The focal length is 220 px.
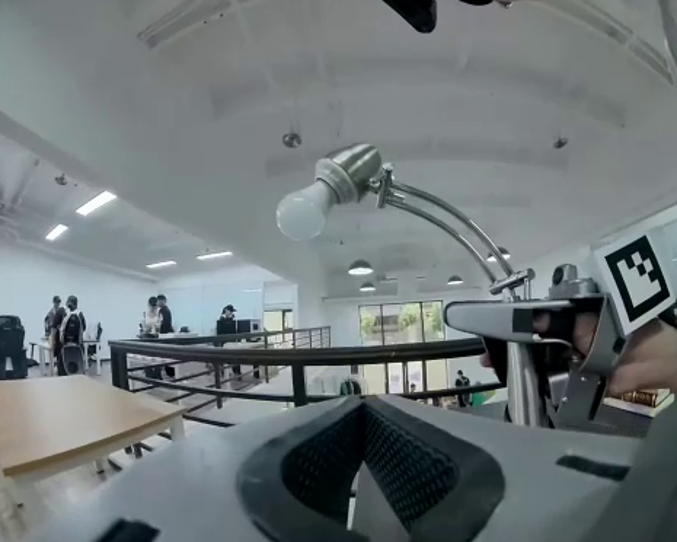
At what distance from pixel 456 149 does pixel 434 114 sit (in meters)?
0.871

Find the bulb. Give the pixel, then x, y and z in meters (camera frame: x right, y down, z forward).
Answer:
(302,213), at (-0.035, -0.056, 0.210)

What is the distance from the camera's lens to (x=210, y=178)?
8.248ft

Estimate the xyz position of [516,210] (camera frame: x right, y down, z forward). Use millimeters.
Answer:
(4438, -1626, 4508)

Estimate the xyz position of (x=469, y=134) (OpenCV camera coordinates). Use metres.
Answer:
(1.945, -2.131, 2.764)

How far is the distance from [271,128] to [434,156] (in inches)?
102.97

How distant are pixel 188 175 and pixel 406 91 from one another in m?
2.720

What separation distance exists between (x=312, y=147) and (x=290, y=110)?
0.785m

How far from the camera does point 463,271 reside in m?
6.527

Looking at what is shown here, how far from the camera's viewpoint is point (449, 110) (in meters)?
2.408

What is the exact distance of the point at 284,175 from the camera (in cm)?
392.8

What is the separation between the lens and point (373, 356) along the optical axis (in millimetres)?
941

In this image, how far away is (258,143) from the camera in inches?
120.81

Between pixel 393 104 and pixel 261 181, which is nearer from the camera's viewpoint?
pixel 393 104

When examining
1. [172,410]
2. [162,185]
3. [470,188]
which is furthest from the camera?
[470,188]

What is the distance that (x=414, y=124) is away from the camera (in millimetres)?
2752

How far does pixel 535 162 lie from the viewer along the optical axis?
2943mm

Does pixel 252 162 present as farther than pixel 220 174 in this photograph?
Yes
